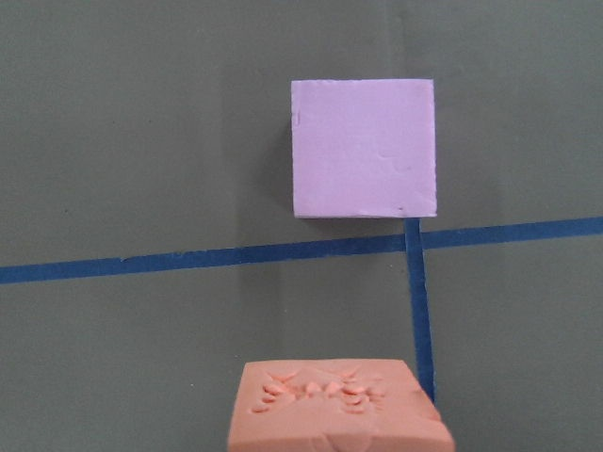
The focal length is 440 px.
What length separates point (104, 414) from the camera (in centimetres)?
24.3

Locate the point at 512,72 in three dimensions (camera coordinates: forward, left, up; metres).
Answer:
(0.235, -0.114, 0.084)

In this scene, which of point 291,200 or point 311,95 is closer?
point 311,95

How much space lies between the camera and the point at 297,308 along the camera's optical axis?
24.0 centimetres

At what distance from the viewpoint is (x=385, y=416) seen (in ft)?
0.396

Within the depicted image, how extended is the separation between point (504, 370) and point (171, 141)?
0.725 feet

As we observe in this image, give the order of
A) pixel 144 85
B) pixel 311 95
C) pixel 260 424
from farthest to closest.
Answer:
1. pixel 144 85
2. pixel 311 95
3. pixel 260 424

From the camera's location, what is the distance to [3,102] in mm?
237

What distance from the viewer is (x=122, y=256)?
0.786ft

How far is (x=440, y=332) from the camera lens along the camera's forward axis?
24.0 cm

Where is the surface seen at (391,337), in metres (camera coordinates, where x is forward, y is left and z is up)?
(0.240, -0.049, -0.060)

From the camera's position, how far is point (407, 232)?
238 mm

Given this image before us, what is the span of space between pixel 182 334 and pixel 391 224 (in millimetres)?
130

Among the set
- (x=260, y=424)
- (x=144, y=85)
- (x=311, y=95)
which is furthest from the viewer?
(x=144, y=85)

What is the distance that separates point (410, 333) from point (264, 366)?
0.117m

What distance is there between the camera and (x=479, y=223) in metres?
0.238

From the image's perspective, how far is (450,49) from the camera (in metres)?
0.235

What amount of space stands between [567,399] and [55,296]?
288mm

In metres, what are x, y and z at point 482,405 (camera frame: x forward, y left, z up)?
(0.240, -0.100, -0.098)

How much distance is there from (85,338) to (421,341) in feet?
0.608

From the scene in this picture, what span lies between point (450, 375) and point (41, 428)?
23.0cm

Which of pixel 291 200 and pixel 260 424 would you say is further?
pixel 291 200

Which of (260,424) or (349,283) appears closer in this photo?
(260,424)
